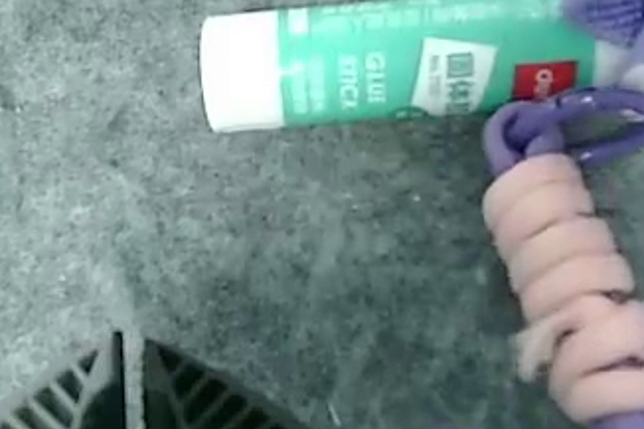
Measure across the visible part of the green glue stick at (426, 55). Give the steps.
Real size: about 5.9 cm
Endpoints: (203, 77), (594, 40)
Apparent size = sqrt((594 - 203)^2 + (77 - 40)^2) = 393 px
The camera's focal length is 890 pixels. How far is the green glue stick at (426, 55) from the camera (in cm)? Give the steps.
Depth = focal length * real size / apparent size = 890 * 5.9 / 393 = 13.4 cm
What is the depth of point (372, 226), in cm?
15.1
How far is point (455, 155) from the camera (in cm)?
15.1
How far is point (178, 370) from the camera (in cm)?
12.5
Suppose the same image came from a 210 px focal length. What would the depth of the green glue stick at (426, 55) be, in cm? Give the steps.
Depth = focal length * real size / apparent size = 210 * 5.9 / 393 = 3.2 cm
